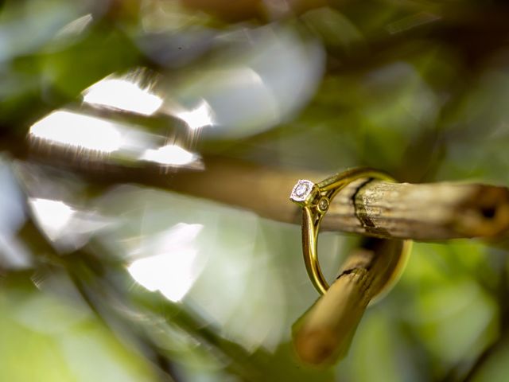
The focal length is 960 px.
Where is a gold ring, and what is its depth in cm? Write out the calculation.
Location: (318, 209)
Opposite edges: (324, 181), (326, 290)
Size in pixels = sqrt((326 - 324)**2 + (290 - 181)**2) = 109 px
Actual size ~ 1.7 cm
Distance from the camera = focal length * actual size / size in pixels = 960 * 1.7 / 109 = 15.0 cm
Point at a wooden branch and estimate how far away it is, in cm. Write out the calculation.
Location: (345, 304)
Opposite edges: (304, 360), (391, 240)
Size in pixels = sqrt((391 - 304)**2 + (360 - 240)**2) = 148 px
Actual size ~ 2.1 cm
Distance from the camera = focal length * actual size / size in pixels = 960 * 2.1 / 148 = 13.6 cm
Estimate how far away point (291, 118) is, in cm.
20.5
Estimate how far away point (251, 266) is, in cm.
19.3
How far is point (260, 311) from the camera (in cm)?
19.1
